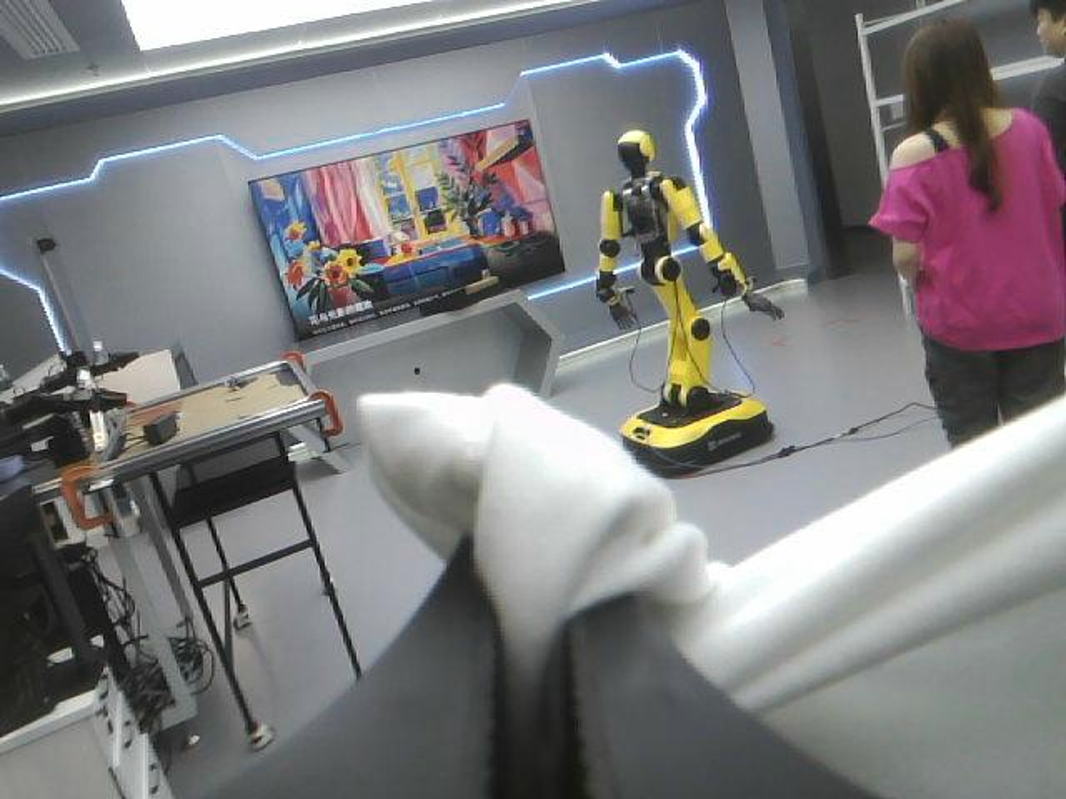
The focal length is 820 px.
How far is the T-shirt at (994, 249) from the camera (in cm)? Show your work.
True size ≈ 53.6 cm
Edges: (946, 151), (1040, 344)
Size in the image = √((1040 − 946)² + (344 − 151)²) = 215 px
Depth = focal length × true size / size in the image = 820 × 53.6 / 215 = 204.4 cm
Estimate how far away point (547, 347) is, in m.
5.108
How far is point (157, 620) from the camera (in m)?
2.496
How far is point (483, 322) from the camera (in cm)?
522.9
